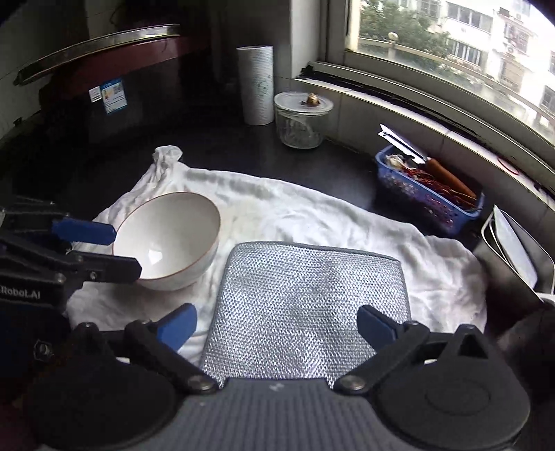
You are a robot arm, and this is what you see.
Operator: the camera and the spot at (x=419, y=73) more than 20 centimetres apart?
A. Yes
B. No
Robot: A
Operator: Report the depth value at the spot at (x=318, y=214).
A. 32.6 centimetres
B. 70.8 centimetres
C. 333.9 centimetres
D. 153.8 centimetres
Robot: A
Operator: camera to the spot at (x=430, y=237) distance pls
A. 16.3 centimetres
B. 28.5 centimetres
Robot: B
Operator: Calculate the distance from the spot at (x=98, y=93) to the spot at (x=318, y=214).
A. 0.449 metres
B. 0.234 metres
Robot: A
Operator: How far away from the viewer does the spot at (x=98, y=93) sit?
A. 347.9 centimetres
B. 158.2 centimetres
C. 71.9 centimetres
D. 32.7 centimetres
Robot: D
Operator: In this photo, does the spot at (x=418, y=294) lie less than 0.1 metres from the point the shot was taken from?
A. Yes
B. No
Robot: B
